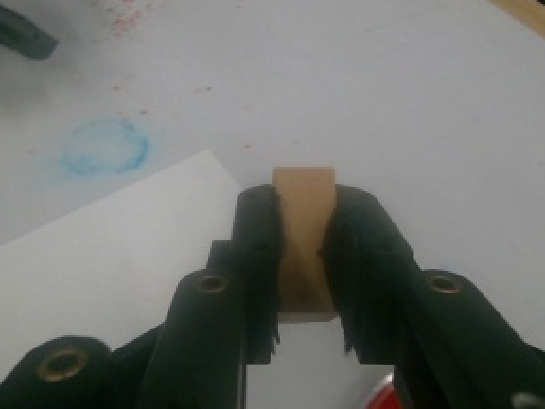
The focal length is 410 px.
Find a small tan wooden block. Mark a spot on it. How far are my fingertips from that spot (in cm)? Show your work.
Where the fingertips would meet: pixel (302, 232), depth ≈ 11.2 cm
Small tan wooden block: pixel (305, 184), depth ≈ 10.4 cm
Forward = object depth − fingertip depth = 10.4 − 11.2 = -0.8 cm
Right of the fingertips ≈ 0.0 cm
Down from the fingertips ≈ -1.2 cm
Distance = √(forward² + right² + down²) = √((-0.8)² + 0.0² + (-1.2)²) = 1.4 cm
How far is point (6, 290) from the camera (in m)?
0.193
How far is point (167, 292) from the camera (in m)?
0.201
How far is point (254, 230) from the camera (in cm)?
8.6
